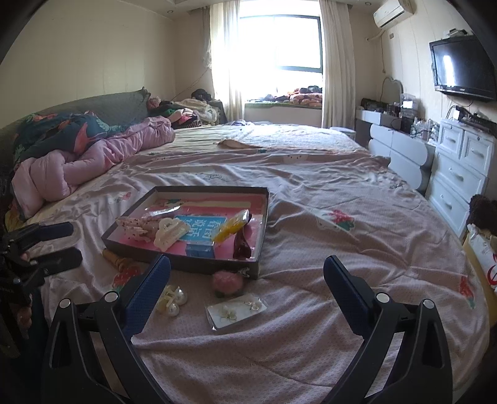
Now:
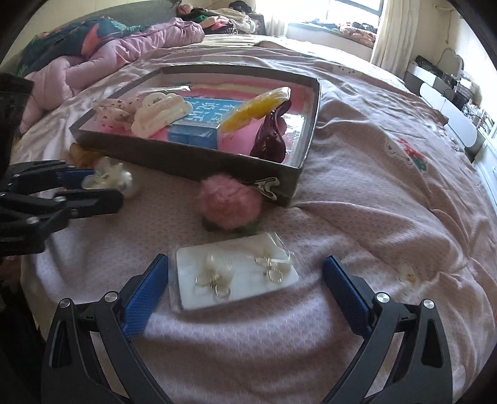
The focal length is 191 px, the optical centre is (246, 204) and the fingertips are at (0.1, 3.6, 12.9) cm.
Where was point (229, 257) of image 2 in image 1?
[233, 305]
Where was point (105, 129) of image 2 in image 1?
[132, 241]
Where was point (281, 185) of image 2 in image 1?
[250, 270]
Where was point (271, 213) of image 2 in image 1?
[249, 284]
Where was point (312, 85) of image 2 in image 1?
[265, 193]
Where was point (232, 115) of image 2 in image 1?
[218, 233]
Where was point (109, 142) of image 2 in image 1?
[140, 252]
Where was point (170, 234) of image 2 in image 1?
[200, 302]
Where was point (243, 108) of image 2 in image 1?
[223, 228]
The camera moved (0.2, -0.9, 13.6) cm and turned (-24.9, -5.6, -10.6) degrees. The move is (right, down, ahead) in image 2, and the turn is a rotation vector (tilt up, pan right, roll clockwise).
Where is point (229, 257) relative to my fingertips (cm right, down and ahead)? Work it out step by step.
Match in image 1: (233, 305)
Lens distortion: too large to triangulate
Depth by eye ≈ 10.0 cm
Right of the camera = (x − centre x) × depth ÷ focal length = (229 − 246) × 10.0 ÷ 191 = -0.9 cm
Down from the camera = (y − centre y) × depth ÷ focal length = (257 − 204) × 10.0 ÷ 191 = 2.8 cm
From the fingertips = (right, down, depth) − fingertips = (-0.9, 2.8, 10.0) − (0.1, 3.6, 12.9) = (-1.0, -0.8, -2.9) cm
Would the fingertips close on that exact spot? maybe
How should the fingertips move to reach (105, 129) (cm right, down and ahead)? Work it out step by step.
Match in image 1: (132, 241)
Lens distortion: too large to triangulate
Depth by eye ≈ 18.6 cm
Right of the camera ≈ -18.7 cm
Down from the camera ≈ -9.9 cm
From the fingertips = (right, down, depth) − fingertips = (-18.7, -9.9, 18.6) − (0.1, 3.6, 12.9) = (-18.8, -13.5, 5.7) cm
Would the fingertips close on that exact spot? no
